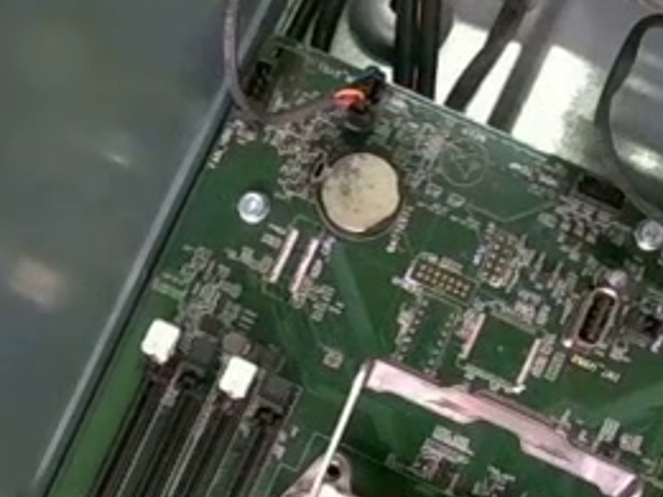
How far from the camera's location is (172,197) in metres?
0.26

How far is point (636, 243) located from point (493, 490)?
7.2 centimetres

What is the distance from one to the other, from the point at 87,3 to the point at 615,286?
149 millimetres

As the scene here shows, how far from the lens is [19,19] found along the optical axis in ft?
0.48

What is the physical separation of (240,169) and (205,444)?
7.1cm

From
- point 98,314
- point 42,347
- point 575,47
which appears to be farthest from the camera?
point 575,47

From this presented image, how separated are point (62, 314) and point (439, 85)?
121 millimetres

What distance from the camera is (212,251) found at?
26.0 cm

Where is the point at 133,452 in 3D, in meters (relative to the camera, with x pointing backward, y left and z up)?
(-0.252, 0.050, -0.051)

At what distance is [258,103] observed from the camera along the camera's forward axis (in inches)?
10.36

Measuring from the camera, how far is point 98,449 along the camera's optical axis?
25.3 cm

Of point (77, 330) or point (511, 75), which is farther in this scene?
point (511, 75)

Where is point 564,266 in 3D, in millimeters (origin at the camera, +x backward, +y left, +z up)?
(-254, -59, -5)

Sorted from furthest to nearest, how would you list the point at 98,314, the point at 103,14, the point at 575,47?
the point at 575,47 > the point at 98,314 > the point at 103,14

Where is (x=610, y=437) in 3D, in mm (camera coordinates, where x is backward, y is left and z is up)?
(-248, -70, -47)

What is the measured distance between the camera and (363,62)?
0.923 ft

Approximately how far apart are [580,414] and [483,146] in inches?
2.84

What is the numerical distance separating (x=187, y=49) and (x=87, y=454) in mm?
104

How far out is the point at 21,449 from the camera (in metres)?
0.23

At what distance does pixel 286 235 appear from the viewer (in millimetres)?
259

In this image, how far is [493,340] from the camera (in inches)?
9.95

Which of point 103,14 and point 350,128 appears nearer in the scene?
point 103,14
